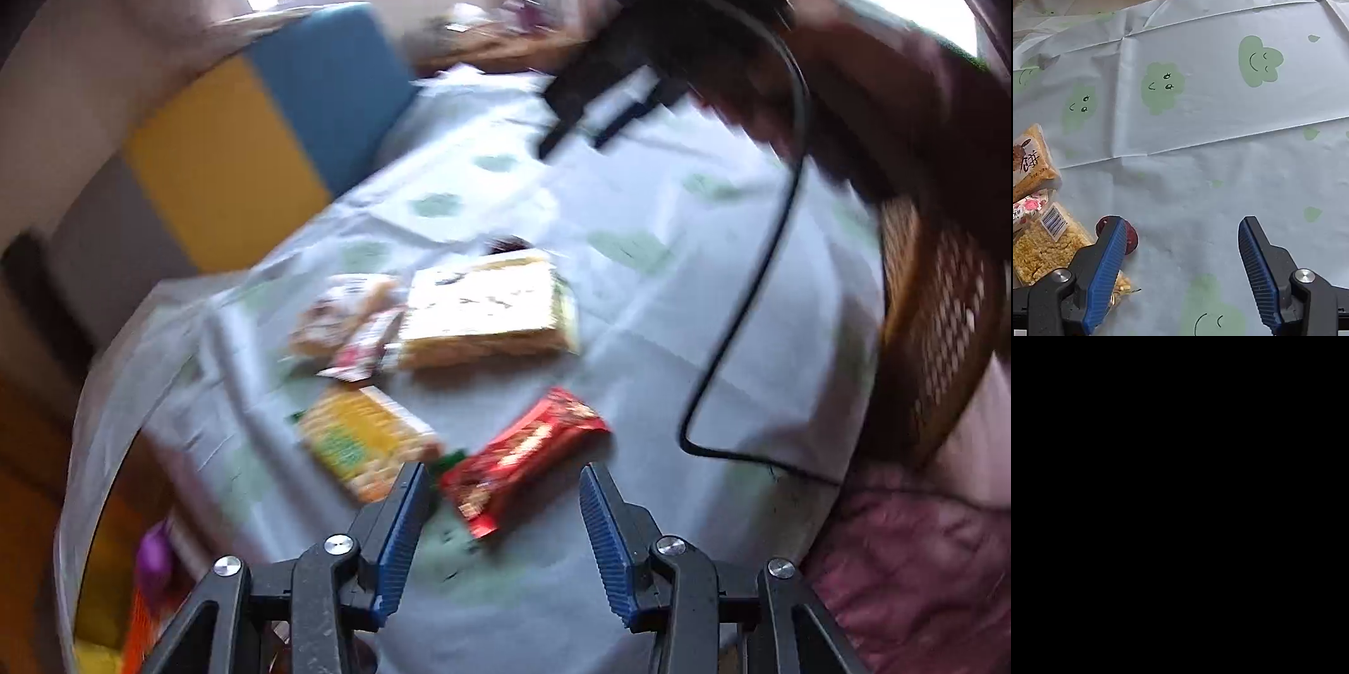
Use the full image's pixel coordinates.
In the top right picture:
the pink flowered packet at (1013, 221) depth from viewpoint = 21.2 centimeters
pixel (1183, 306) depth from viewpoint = 17.2 centimeters
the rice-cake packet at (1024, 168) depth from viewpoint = 23.2 centimeters
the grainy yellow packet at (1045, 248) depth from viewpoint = 19.2 centimeters
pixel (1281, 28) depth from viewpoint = 25.6 centimeters
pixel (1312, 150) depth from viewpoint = 19.7 centimeters
